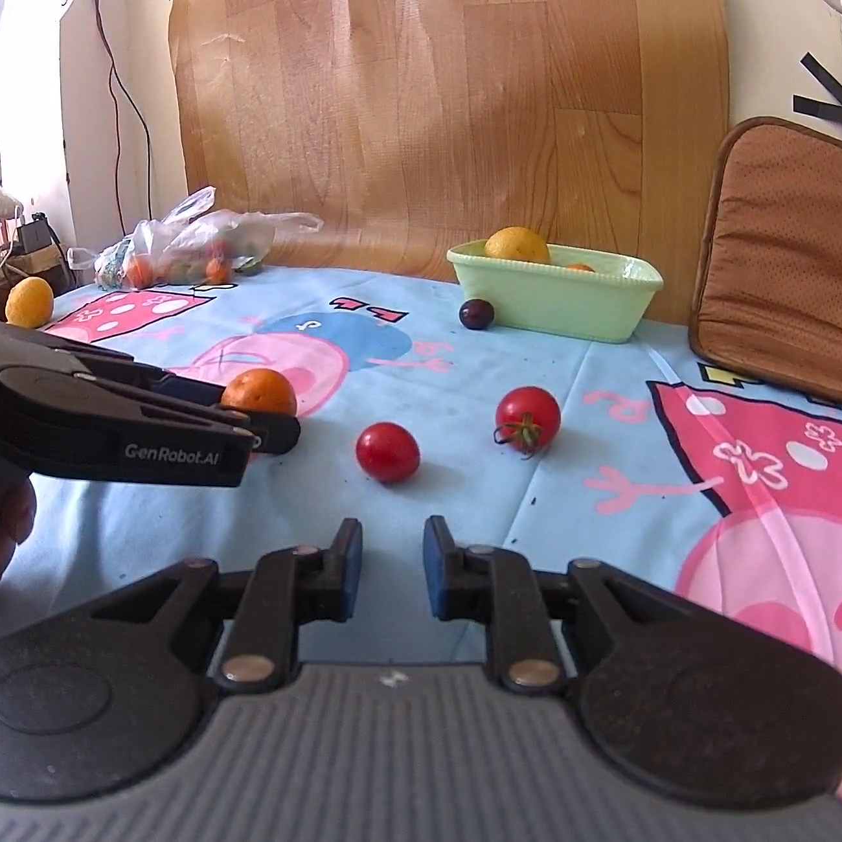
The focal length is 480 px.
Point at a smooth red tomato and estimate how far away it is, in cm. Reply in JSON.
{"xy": [388, 452], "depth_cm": 18.5}
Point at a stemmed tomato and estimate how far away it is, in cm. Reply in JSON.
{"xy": [529, 418], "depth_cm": 19.6}
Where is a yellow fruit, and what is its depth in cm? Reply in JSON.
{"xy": [30, 302], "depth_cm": 42.1}
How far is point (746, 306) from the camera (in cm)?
36.2
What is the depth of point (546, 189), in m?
0.44
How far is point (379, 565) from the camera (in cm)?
15.7
